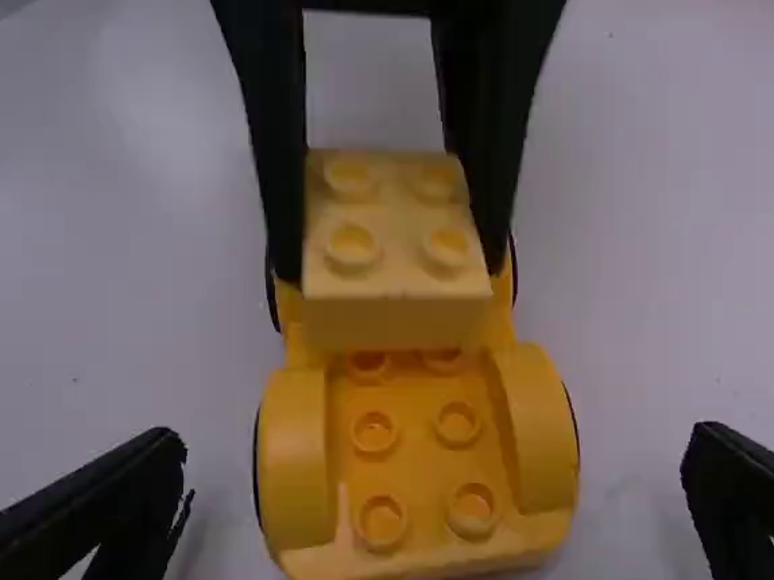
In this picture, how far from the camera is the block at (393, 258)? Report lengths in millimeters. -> 93 mm
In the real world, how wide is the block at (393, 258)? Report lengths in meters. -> 0.032 m
